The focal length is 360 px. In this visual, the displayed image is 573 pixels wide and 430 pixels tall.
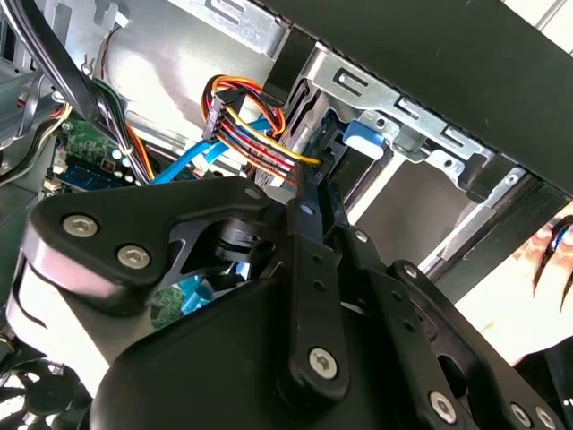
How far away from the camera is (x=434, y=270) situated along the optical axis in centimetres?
16.7

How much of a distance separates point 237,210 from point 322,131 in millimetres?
68

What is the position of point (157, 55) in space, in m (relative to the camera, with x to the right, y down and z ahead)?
(-0.099, -0.121, 0.272)

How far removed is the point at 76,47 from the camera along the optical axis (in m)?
0.213

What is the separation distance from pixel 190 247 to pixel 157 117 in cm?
23.1

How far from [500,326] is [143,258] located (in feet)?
1.605

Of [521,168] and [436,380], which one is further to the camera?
[521,168]

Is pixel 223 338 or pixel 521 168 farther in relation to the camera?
pixel 521 168

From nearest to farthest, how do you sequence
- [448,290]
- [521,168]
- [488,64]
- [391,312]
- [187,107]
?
[391,312]
[488,64]
[521,168]
[448,290]
[187,107]

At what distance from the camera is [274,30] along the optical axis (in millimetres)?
112

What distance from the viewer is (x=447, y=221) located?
0.554ft

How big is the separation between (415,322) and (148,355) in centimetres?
6.4

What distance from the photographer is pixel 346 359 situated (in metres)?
0.070

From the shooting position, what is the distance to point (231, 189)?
0.111 metres

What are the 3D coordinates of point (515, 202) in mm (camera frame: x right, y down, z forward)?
(94, -4, 144)

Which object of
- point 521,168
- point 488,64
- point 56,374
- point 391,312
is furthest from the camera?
point 56,374

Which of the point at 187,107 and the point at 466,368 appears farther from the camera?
the point at 187,107

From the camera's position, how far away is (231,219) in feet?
0.353

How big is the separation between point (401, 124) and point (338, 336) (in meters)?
0.100

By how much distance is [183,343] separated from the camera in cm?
6.6

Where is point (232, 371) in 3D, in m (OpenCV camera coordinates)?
(-0.010, 0.030, 0.066)

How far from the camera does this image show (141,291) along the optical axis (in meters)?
0.071

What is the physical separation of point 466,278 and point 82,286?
0.156 metres
